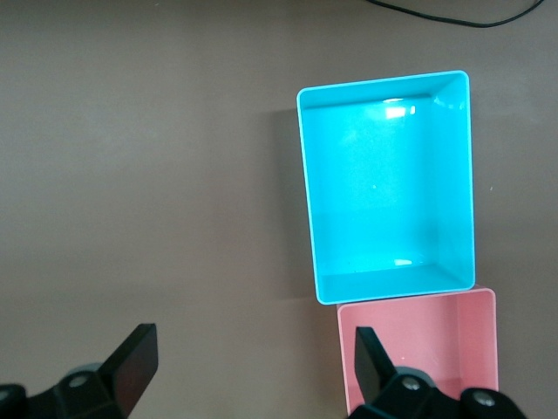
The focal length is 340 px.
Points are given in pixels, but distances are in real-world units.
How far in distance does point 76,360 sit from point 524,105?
93.2cm

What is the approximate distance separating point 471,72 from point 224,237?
50.5 centimetres

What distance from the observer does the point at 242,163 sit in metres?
0.585

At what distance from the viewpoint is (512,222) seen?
1.938ft

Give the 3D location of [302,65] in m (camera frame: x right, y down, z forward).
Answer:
(0.035, -0.242, 0.561)

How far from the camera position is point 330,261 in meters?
0.607

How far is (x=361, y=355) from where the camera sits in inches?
5.36

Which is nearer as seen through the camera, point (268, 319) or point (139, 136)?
point (139, 136)

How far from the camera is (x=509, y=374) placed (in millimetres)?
631

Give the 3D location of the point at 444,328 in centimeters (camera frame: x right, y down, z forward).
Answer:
(30.2, 21.8, 62.0)

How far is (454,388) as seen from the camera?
0.636 m

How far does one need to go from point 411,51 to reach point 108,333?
2.429 feet

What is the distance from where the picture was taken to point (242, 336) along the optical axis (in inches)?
24.81

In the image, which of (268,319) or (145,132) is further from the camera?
(268,319)

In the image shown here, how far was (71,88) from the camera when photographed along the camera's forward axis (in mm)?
572

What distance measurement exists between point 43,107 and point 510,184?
821 millimetres

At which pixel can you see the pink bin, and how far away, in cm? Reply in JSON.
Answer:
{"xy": [419, 348], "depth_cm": 62.7}
